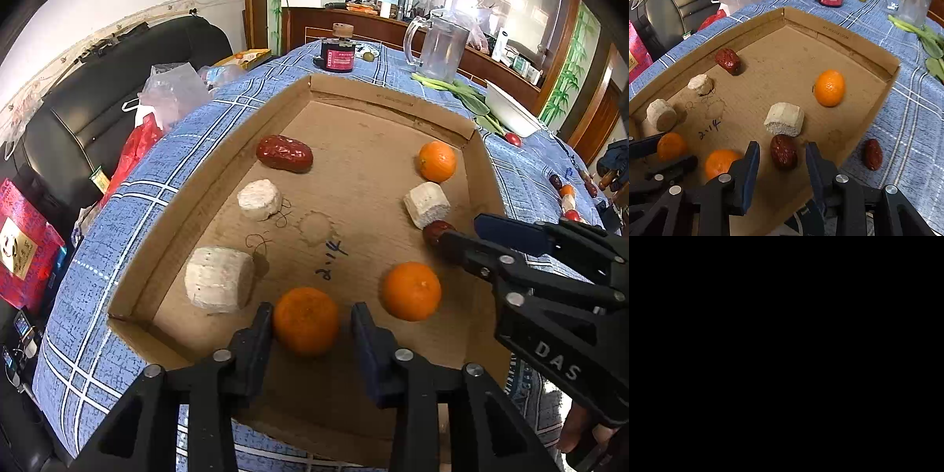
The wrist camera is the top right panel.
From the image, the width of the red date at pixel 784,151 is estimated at 22mm.
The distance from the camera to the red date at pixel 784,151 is 131mm.
